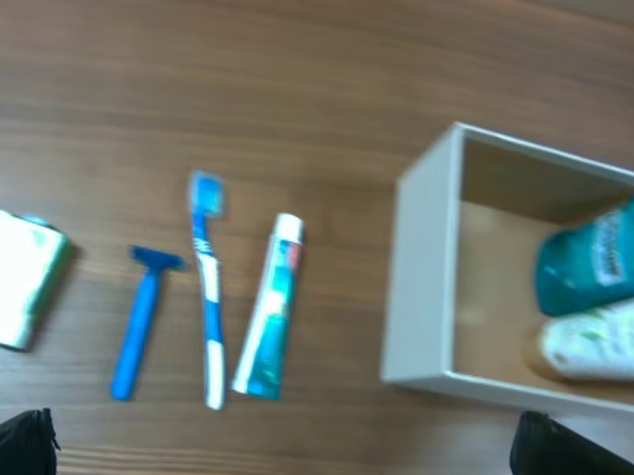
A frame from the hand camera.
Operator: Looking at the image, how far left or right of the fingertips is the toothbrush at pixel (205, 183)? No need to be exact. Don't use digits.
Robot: left by seven centimetres
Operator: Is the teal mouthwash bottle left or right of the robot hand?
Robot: right
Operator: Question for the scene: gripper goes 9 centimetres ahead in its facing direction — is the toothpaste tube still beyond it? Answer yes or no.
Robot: yes
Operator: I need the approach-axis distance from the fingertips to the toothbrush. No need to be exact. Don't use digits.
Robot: thirty-one centimetres
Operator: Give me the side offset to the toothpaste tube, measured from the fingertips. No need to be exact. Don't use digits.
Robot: left by two centimetres
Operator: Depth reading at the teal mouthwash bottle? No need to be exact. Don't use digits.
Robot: thirty-four centimetres
